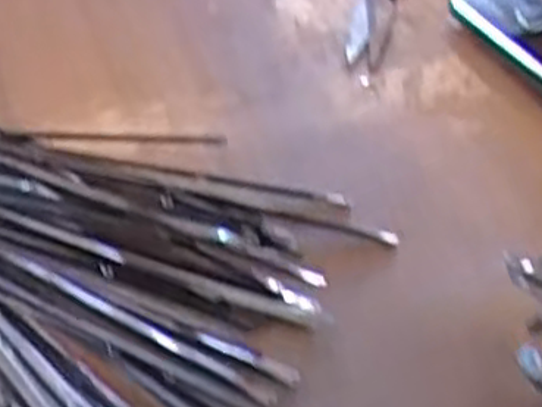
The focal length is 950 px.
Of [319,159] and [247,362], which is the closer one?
[247,362]

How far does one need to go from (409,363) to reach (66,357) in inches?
4.61

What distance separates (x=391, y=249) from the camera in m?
0.375

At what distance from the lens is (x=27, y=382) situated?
0.307 m

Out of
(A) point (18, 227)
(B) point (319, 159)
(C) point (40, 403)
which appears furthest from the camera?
(B) point (319, 159)

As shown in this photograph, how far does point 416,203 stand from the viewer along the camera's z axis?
1.297 ft

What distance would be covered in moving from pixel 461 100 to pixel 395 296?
0.139 metres

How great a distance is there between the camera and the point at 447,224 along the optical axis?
0.388m

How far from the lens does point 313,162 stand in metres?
0.409

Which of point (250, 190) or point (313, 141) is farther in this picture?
point (313, 141)

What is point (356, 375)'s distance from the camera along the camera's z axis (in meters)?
0.326

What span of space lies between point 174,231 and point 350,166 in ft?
0.293

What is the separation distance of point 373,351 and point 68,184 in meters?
0.140

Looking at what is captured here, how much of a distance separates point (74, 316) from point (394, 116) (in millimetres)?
187

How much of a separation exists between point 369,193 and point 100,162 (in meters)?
0.111

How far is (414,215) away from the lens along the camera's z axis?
0.390 meters

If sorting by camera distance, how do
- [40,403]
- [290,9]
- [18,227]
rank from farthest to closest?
[290,9] → [18,227] → [40,403]

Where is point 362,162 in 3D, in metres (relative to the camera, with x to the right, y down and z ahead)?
(0.039, -0.018, 0.413)

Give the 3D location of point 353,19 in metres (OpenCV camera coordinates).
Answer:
(0.043, -0.096, 0.502)

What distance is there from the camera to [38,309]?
13.03 inches

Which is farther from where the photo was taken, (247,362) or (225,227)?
(225,227)

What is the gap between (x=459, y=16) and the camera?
50.2 centimetres

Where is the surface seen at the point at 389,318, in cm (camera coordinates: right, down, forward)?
(4.4, 4.2, 34.8)
